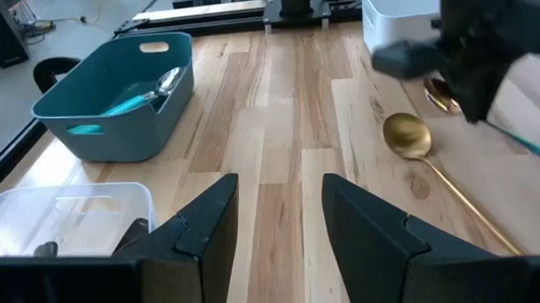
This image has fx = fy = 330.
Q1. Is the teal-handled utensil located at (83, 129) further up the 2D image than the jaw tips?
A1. yes

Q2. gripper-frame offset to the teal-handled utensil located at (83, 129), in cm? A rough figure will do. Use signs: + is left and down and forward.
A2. 20, 6, 24

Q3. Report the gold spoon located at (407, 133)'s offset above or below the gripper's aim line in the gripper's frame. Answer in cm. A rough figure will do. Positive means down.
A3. 7

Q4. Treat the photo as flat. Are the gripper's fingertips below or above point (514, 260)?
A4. above

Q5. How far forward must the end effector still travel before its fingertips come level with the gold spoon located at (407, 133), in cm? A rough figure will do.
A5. 23

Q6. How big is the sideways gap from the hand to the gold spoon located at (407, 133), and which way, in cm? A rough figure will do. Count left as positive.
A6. -15

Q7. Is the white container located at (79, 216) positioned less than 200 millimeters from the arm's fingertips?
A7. no

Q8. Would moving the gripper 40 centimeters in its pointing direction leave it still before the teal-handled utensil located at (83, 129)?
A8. no

